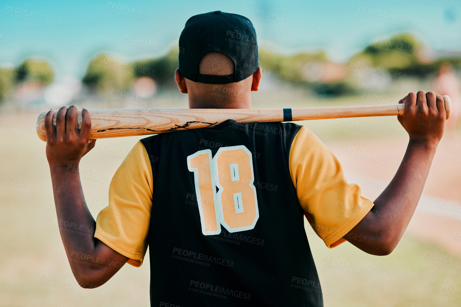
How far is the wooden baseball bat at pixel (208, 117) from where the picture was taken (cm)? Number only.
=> 100.3
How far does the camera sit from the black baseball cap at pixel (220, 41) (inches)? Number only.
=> 38.4
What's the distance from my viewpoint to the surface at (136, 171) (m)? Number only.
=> 0.937
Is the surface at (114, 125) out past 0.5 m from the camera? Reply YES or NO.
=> YES
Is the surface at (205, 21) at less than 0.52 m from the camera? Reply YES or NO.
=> NO
